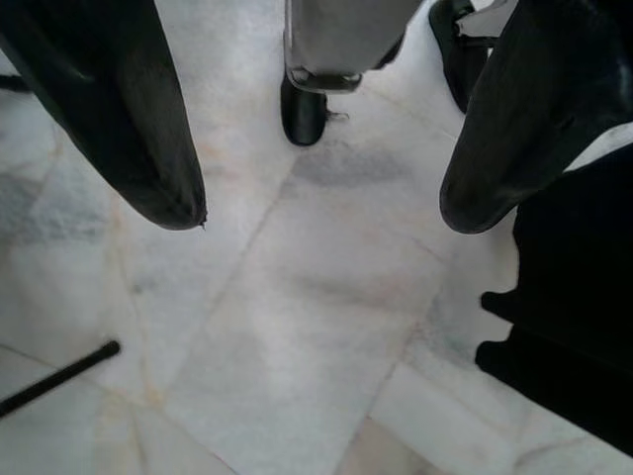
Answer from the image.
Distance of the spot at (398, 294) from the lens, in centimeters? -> 67 cm
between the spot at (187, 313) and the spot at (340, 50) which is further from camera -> The spot at (187, 313)
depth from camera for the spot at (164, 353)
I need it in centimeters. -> 65 cm
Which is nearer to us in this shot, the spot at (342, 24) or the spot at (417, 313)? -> The spot at (342, 24)
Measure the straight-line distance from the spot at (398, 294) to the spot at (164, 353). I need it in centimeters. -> 40 cm
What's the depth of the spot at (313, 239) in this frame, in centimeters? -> 65 cm
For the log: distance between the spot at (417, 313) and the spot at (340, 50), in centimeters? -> 52 cm
